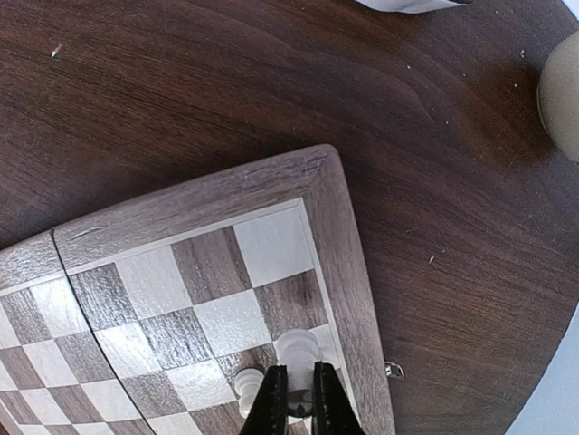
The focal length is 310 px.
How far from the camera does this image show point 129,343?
130mm

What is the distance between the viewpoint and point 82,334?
12.4 cm

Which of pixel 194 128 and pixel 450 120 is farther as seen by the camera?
pixel 450 120

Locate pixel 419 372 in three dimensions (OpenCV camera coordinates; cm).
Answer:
(9.3, 11.6, 19.4)

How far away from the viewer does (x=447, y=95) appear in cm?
17.0

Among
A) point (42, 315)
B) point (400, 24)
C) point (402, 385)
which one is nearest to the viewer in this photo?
point (42, 315)

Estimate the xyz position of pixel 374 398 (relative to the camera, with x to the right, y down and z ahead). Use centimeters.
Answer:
(4.9, 11.1, 16.0)

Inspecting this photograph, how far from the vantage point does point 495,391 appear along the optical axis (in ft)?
0.721

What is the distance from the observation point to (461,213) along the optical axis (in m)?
0.182

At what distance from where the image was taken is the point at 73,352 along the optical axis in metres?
0.124

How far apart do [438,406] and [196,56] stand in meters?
0.307

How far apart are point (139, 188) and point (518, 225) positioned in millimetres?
261

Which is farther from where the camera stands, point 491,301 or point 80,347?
point 491,301

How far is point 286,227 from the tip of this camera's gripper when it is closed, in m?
0.067

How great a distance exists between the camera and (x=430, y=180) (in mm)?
175

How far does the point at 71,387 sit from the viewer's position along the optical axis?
0.126m

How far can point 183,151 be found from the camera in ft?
0.485

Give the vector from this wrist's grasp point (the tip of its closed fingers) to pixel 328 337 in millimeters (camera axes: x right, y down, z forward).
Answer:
(16, 8, 56)

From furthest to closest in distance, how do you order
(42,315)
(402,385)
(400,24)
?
(402,385) > (400,24) > (42,315)

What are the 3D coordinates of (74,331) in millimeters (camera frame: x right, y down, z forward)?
(-114, 60, 123)

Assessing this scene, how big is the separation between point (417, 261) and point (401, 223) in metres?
0.028

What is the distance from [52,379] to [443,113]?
0.290m

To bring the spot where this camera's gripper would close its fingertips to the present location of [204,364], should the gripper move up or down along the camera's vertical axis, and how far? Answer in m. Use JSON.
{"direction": "down", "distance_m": 0.021}

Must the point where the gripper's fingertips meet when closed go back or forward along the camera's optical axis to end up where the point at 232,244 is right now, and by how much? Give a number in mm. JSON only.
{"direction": "forward", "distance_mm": 41}

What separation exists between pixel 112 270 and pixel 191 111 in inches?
3.44

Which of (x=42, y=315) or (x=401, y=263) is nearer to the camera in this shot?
(x=42, y=315)

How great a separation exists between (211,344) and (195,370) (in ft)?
0.060
